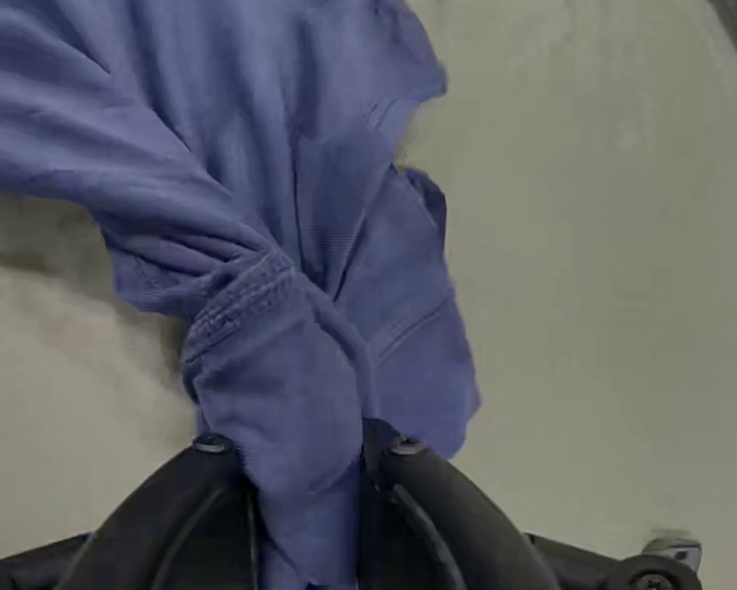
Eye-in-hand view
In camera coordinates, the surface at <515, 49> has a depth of 0.233 m.
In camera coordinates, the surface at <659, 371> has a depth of 0.216 m.
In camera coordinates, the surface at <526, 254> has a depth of 0.193 m.
